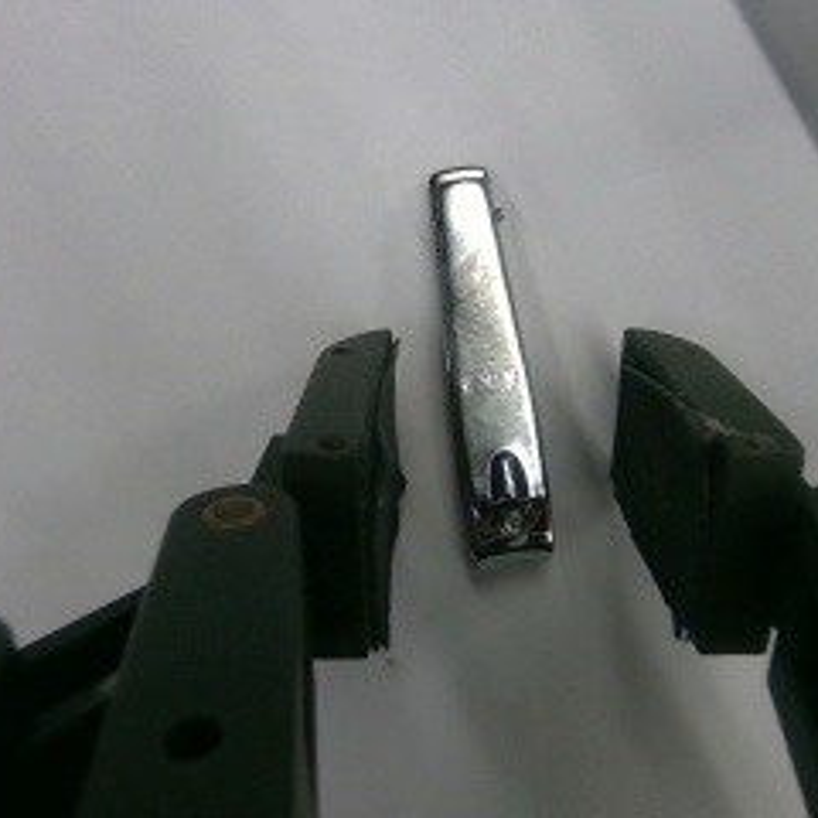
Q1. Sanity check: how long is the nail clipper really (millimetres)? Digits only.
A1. 56

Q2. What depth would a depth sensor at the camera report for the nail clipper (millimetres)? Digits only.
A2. 107

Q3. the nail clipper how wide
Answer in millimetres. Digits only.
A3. 11

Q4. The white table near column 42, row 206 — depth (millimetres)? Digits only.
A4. 112

